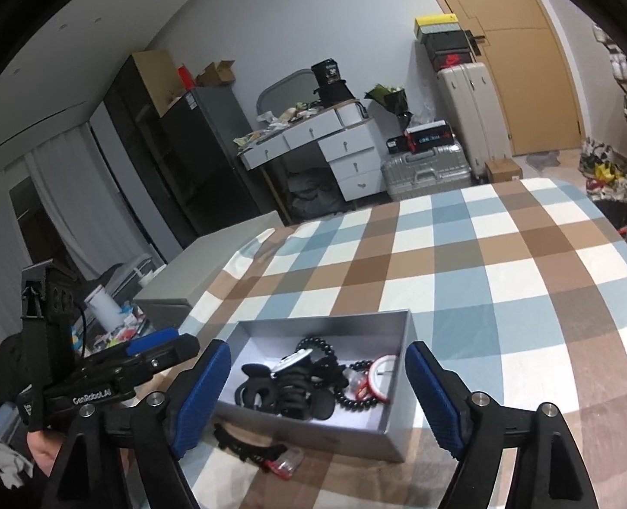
The distance from the camera to the black toothed hair clip at (x=243, y=445) is 18.9 centimetres.
The z-distance from the camera to the surface at (x=373, y=274) is 35.5 centimetres.
Along the optical axis, the surface at (x=161, y=119) is offset behind the surface at (x=340, y=466) by 168.3 centimetres.
